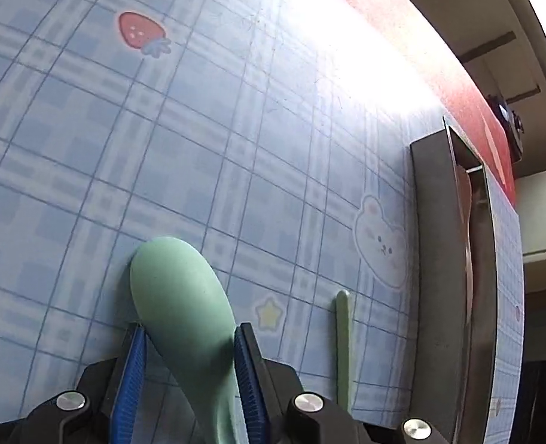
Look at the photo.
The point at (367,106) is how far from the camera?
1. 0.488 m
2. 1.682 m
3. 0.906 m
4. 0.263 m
4.
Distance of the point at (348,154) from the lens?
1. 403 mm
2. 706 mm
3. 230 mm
3.
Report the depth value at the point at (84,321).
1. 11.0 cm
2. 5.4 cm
1.
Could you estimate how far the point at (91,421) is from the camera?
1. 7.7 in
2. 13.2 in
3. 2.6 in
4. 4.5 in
3.
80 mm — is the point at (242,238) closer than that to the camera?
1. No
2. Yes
1.
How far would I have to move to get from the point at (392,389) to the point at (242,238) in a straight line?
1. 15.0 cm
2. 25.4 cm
1.
